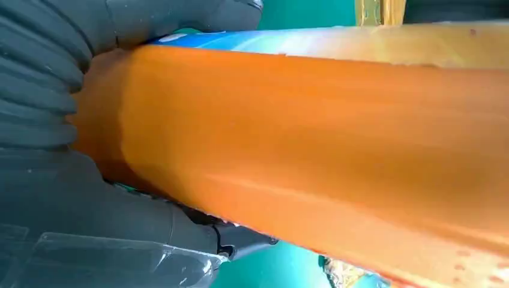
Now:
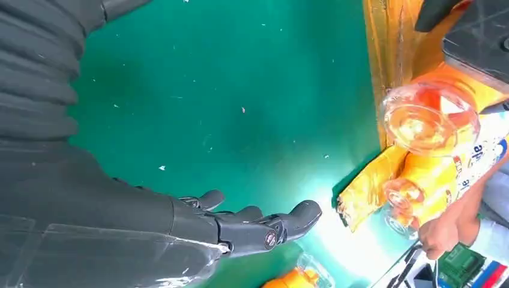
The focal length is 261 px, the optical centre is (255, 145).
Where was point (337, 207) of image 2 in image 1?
[324, 267]
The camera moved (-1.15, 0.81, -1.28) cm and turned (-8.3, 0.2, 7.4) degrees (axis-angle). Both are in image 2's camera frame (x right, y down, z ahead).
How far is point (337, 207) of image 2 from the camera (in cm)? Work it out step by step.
Match in image 1: (324, 267)
Lens distortion: small
Without the rotation = (324, 267) rotated by (8.3, -0.2, -7.4) degrees = (331, 214)
Parallax in y = 214 - 207 = 7 px, too small to triangulate
Estimated depth ~ 42.0 cm
